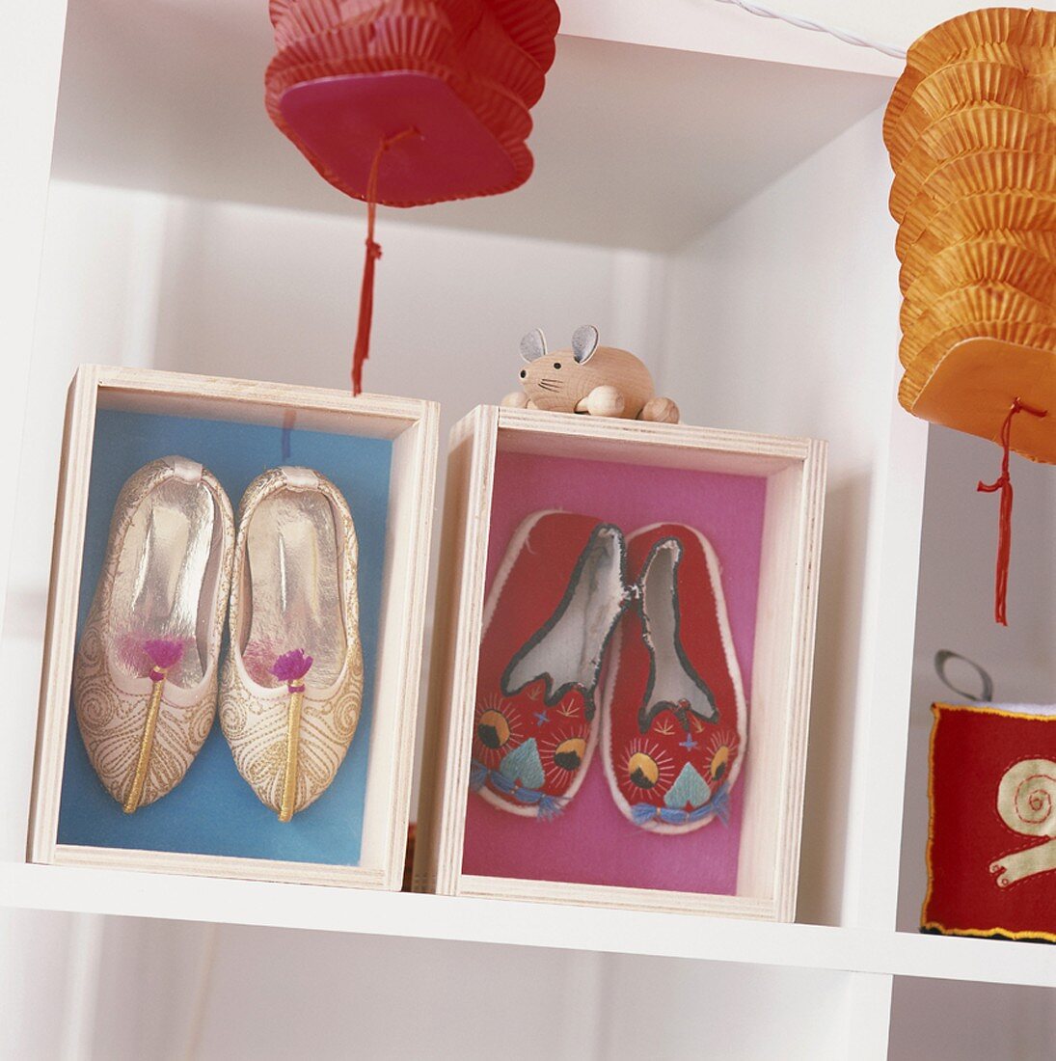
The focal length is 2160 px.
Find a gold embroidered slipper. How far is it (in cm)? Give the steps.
Position in the image: (293, 639)
Edge pixels: (286, 818), (296, 468)
Apparent span = √((296 − 286)² + (818 − 468)²) = 350 px
Actual span ≈ 17.7 cm
Distance from the camera = focal length × actual span ÷ apparent span = 2160 × 17.7 ÷ 350 = 109.2 cm
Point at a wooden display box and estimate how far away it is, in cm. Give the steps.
Position in the image: (386, 625)
Edge pixels: (229, 876), (262, 383)
Apparent span = √((262 − 229)² + (876 − 383)²) = 494 px
Actual span ≈ 24.8 cm
Distance from the camera = focal length × actual span ÷ apparent span = 2160 × 24.8 ÷ 494 = 108.4 cm
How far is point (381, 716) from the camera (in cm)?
109.3
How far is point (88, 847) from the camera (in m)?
1.05
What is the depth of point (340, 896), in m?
1.04
